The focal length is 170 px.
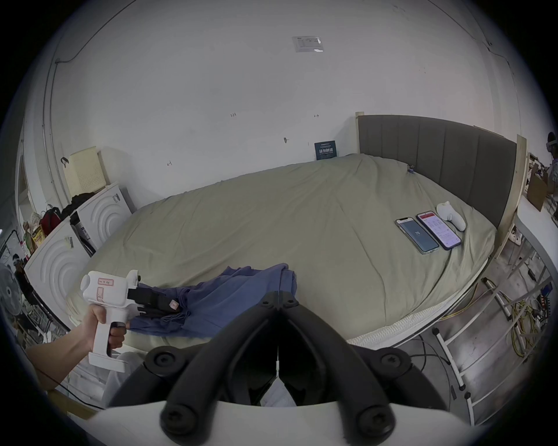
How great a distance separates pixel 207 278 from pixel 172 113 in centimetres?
131.4

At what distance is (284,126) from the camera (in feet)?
3.575

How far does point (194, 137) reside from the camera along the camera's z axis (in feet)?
3.464

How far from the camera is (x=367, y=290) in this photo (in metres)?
0.271

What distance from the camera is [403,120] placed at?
22.32 inches

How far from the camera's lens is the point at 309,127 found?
110.5cm

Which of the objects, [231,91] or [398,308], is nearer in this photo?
[398,308]

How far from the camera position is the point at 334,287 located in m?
0.296

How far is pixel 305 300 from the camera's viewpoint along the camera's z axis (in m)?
0.285

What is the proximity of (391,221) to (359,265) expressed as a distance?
0.670 ft

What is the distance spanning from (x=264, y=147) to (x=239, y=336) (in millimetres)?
1269

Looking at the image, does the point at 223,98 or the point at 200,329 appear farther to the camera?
the point at 223,98

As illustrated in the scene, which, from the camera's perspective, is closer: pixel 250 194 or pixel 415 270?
pixel 415 270

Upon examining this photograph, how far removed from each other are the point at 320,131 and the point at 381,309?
125.0 centimetres

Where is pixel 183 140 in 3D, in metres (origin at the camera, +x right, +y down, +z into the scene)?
(-0.753, -0.653, 1.053)

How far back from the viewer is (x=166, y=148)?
41.76 inches

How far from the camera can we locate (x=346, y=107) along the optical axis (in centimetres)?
101.7

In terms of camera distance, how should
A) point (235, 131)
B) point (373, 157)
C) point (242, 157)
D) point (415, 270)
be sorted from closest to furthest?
point (415, 270) → point (373, 157) → point (235, 131) → point (242, 157)

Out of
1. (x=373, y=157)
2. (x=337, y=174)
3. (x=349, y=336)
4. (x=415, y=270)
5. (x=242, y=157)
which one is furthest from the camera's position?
(x=242, y=157)

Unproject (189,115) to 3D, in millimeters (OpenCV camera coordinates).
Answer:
(-681, -818, 960)

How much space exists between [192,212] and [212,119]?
774 mm

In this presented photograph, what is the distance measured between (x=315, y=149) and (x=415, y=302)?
122.1 centimetres

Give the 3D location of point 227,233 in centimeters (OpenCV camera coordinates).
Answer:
(-16.6, 3.4, 51.6)
